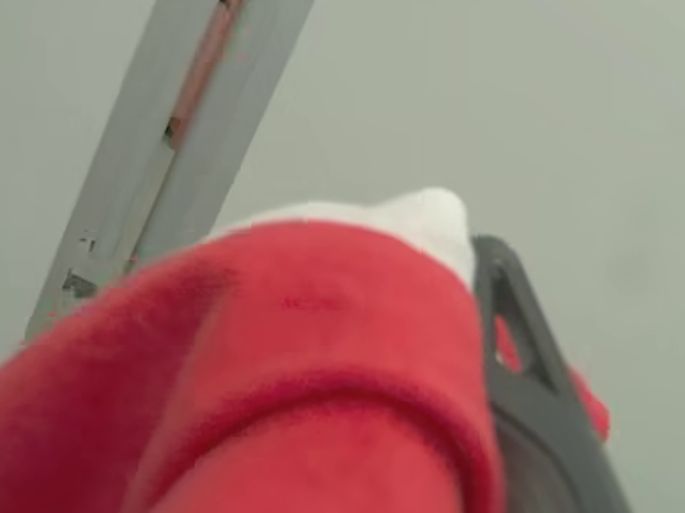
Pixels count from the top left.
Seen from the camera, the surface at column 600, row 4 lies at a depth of 0.586 m.
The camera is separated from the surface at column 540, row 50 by 0.587 m.
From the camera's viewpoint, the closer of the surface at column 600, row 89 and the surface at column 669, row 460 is the surface at column 600, row 89.
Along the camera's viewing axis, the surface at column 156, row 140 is 0.532 m out.
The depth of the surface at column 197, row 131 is 0.539 m.
